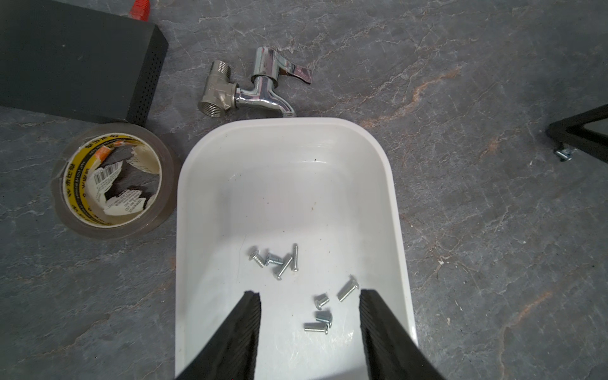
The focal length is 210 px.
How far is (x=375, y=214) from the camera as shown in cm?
18.9

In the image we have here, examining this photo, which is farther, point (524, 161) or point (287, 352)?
point (524, 161)

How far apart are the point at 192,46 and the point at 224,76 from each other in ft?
0.21

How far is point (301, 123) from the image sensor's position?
0.17 metres

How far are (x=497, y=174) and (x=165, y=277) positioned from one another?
0.38m

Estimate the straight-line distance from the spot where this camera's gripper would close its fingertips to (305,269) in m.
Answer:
0.12

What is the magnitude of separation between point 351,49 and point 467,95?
16.0 centimetres

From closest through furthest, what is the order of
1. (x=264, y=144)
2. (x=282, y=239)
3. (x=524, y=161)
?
1. (x=264, y=144)
2. (x=282, y=239)
3. (x=524, y=161)

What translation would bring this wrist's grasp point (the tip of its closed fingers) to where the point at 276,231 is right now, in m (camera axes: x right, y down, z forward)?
(-0.030, -0.006, 0.118)

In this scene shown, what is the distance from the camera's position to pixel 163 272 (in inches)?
7.83

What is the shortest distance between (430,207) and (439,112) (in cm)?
11.4

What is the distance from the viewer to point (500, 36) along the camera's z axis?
298mm

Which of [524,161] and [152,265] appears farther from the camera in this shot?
[524,161]

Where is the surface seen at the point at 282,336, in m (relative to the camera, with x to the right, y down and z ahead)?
(-0.023, 0.133, 0.198)

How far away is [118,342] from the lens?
18.6 cm

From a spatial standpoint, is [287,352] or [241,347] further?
[287,352]

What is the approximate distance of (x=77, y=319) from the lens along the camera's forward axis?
0.608ft

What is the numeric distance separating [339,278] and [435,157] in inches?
6.83

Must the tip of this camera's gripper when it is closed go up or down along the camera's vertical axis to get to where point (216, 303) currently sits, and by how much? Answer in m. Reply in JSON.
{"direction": "down", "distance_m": 0.048}

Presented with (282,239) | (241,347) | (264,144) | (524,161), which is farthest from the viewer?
(524,161)

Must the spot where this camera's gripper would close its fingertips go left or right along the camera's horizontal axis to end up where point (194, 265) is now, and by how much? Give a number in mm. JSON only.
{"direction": "left", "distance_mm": 82}

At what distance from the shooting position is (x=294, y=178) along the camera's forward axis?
0.735 feet

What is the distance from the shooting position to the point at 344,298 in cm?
20.8

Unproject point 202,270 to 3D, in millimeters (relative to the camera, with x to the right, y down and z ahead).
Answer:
(-83, 64, 168)

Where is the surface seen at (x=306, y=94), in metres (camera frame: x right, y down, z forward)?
(-0.001, -0.098, 0.246)

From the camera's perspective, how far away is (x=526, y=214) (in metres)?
0.25

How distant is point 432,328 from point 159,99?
14.24 inches
